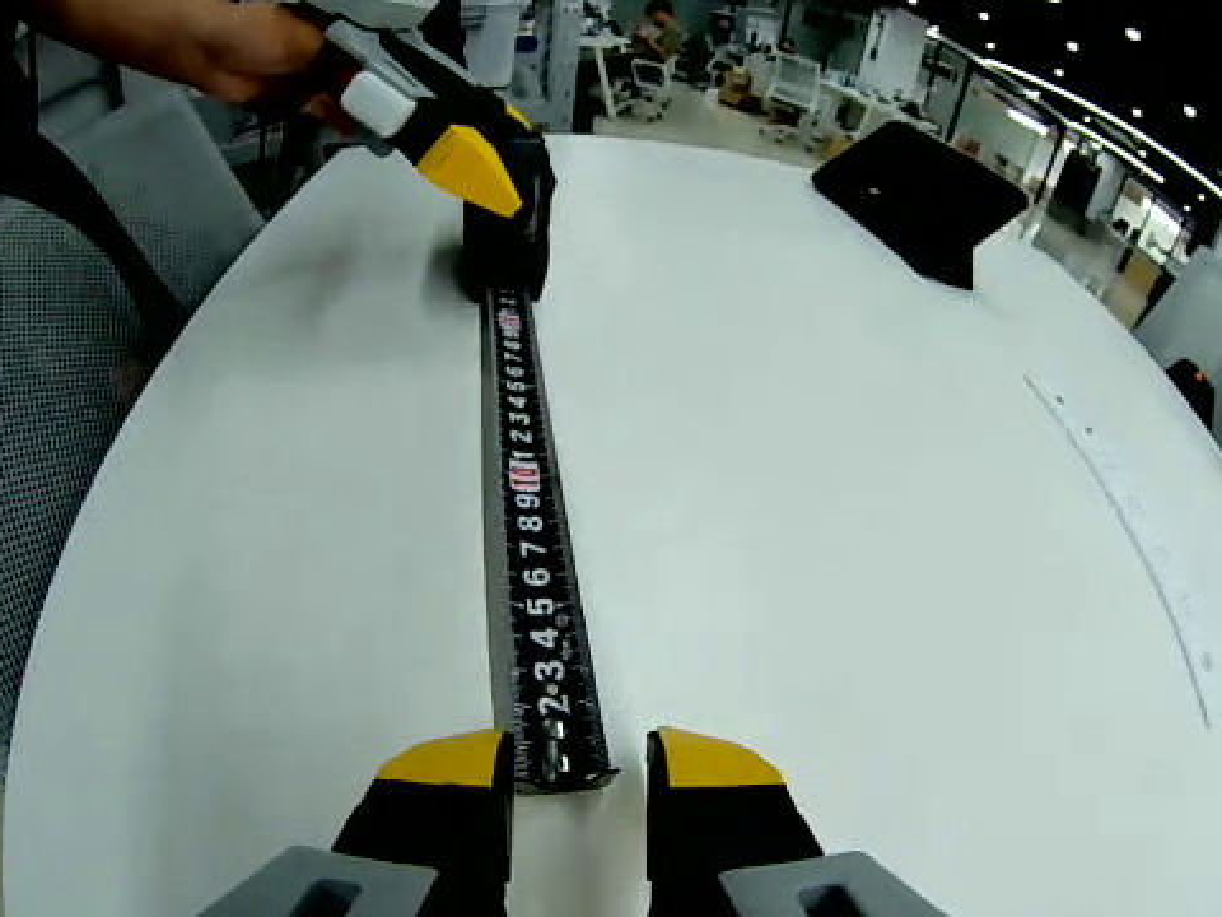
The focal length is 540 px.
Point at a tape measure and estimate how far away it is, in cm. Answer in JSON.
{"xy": [561, 752], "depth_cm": 11.9}
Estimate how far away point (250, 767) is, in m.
0.112
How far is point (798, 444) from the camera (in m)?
0.223
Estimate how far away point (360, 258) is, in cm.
29.8
